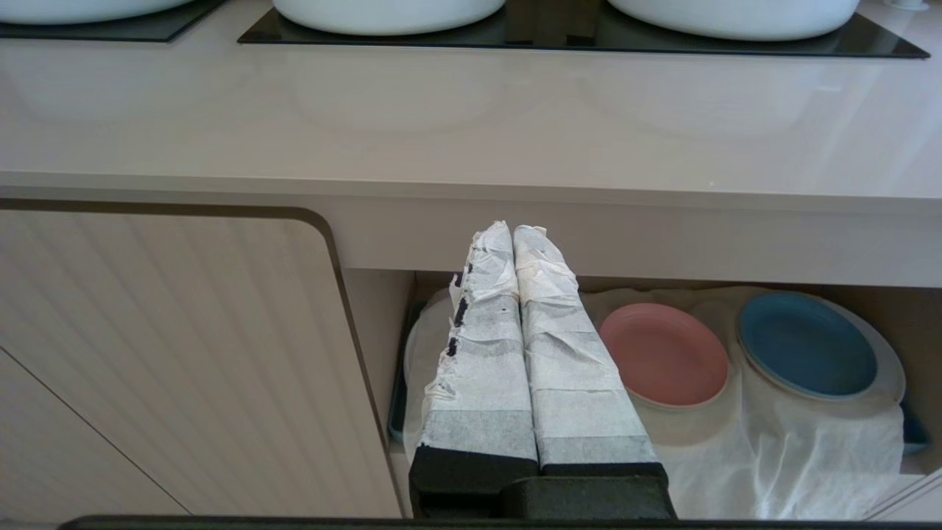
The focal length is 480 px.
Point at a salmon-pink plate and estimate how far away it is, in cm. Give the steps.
Position in the image: (664, 355)
Endpoints: (643, 303), (693, 405)
Apparent size = √((693 - 643)² + (405 - 303)²) = 114 px
Actual size ≈ 18.0 cm
Depth = focal length × actual size / apparent size = 480 × 18.0 / 114 = 75.8 cm
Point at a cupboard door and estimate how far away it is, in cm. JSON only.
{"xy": [170, 361], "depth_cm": 53.3}
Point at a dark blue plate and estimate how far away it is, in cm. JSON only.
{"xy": [806, 344], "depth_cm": 74.7}
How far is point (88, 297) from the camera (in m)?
0.464
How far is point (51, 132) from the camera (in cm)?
41.3
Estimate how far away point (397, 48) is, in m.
0.544
